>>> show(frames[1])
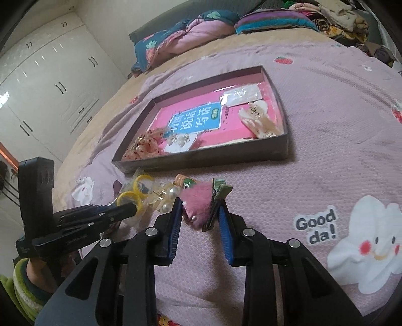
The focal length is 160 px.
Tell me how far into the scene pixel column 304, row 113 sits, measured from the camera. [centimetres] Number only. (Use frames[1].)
18.6
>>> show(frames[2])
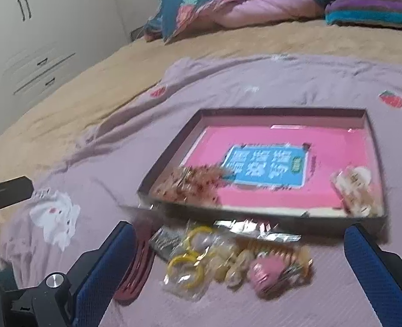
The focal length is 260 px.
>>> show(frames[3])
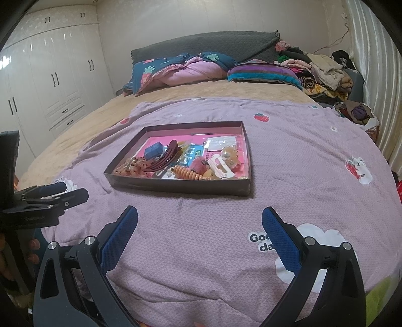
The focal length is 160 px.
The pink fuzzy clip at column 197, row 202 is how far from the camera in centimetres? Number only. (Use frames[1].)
11.4
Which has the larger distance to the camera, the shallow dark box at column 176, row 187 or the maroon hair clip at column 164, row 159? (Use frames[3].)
maroon hair clip
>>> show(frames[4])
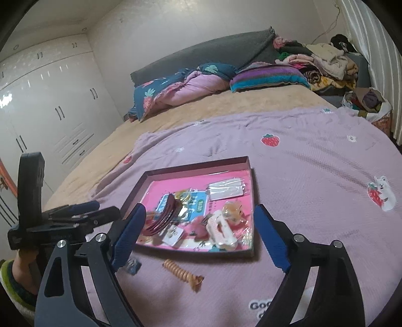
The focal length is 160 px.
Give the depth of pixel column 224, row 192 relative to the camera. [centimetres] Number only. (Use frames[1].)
10.5
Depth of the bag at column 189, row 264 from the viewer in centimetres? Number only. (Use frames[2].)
26.9
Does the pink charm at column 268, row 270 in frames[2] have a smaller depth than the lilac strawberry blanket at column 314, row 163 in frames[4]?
Yes
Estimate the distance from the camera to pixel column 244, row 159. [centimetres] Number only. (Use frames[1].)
18.4
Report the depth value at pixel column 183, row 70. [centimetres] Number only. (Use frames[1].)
54.8
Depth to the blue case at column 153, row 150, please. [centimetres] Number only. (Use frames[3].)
32.1
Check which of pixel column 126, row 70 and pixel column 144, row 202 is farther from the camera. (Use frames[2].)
pixel column 126, row 70
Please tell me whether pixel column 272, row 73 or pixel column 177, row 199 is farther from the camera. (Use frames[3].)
pixel column 272, row 73
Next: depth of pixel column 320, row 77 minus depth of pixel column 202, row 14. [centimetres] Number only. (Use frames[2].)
-67.6
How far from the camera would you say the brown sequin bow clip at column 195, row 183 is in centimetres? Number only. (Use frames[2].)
34.4
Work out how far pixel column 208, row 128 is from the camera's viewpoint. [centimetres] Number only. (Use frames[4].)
62.1
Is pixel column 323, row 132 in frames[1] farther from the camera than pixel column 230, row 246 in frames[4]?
No
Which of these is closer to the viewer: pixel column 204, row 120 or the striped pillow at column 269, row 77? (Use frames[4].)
pixel column 204, row 120
